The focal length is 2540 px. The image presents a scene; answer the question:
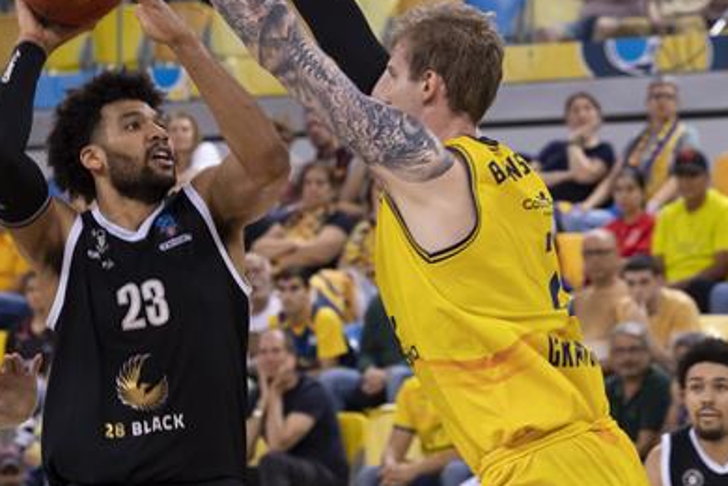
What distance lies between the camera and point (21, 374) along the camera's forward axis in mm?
6483

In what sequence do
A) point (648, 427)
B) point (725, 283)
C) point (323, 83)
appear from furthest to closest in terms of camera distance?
point (725, 283)
point (648, 427)
point (323, 83)

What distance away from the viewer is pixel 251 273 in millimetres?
14224

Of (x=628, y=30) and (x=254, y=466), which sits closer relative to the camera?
(x=254, y=466)

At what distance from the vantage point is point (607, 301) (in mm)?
13052

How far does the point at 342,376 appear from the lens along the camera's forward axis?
14182mm

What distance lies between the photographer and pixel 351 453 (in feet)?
45.9

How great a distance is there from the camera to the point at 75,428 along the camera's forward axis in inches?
237

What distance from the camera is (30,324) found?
15.1m

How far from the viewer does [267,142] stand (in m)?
5.96

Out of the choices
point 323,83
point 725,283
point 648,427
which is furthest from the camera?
point 725,283

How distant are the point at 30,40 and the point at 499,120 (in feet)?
36.1

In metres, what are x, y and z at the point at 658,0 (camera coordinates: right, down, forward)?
(1.79, -1.48, 15.79)

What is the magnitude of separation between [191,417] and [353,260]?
360 inches

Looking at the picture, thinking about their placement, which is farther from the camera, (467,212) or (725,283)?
(725,283)

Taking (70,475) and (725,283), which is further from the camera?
(725,283)

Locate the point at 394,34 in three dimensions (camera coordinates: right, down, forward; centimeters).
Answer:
(7, -47, 582)

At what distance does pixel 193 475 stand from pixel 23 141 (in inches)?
36.0

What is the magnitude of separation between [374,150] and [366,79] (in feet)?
1.88

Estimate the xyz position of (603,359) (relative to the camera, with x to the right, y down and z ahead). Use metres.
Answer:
(1.18, 0.58, 12.60)

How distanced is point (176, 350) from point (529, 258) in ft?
3.28

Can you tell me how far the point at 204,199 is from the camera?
6.20m

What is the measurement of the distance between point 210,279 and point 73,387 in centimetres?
42
